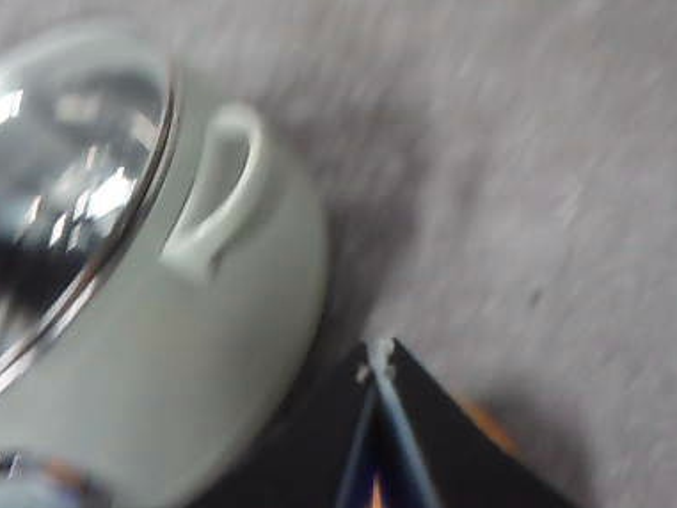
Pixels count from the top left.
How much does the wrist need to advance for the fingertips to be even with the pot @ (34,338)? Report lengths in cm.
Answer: 14 cm
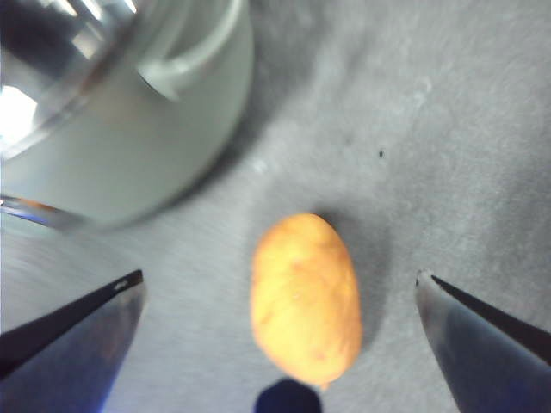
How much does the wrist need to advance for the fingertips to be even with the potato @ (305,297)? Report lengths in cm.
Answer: 6 cm
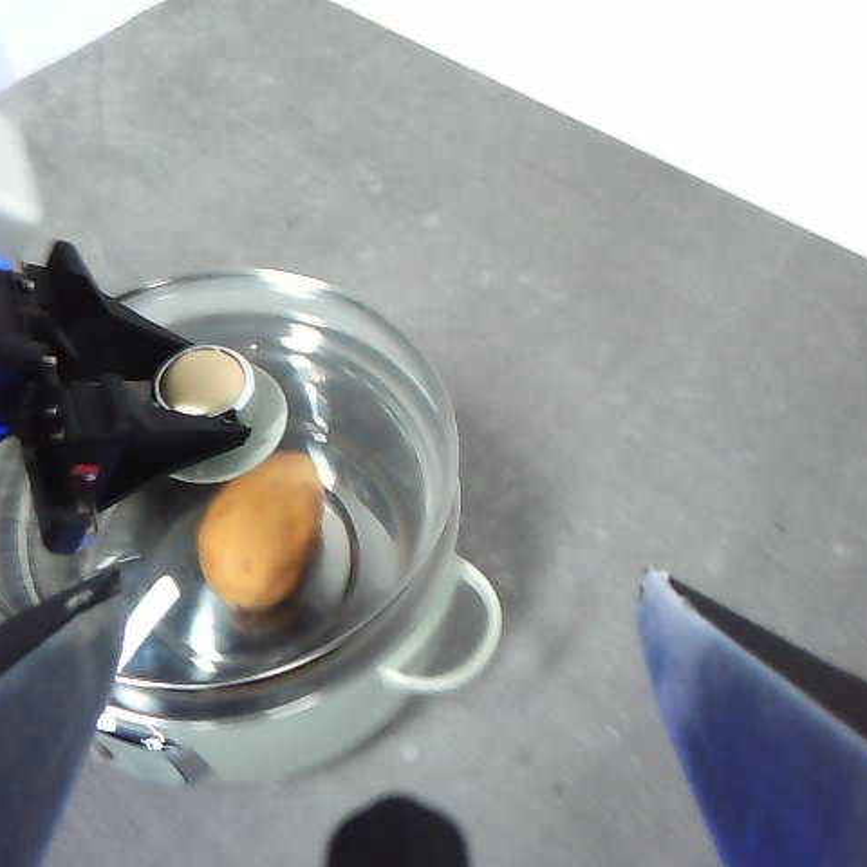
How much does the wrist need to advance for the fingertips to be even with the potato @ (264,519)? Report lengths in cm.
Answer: 28 cm
